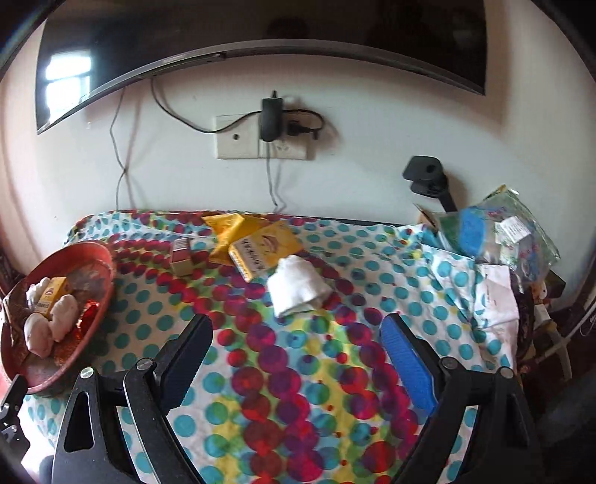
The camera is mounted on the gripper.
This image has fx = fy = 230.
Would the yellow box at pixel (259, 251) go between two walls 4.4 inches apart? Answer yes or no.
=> yes
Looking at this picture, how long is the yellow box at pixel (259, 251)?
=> 3.5 inches
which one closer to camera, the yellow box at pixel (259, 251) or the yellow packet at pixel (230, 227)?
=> the yellow box
